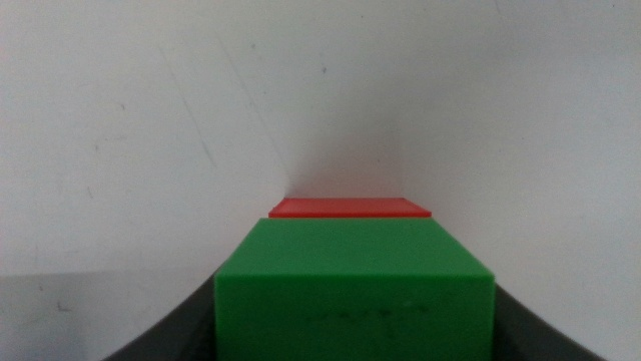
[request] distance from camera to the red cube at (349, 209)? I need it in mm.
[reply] Roughly 169 mm from the viewpoint.
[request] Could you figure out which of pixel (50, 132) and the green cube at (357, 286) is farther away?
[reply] Pixel (50, 132) is the farther one.
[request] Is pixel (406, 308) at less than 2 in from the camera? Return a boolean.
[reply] false
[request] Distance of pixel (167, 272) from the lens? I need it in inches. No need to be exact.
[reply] Its depth is about 7 in.
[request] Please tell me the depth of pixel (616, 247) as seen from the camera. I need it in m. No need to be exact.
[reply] Looks like 0.19 m.
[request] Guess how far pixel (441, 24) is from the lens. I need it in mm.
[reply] Maybe 180 mm.
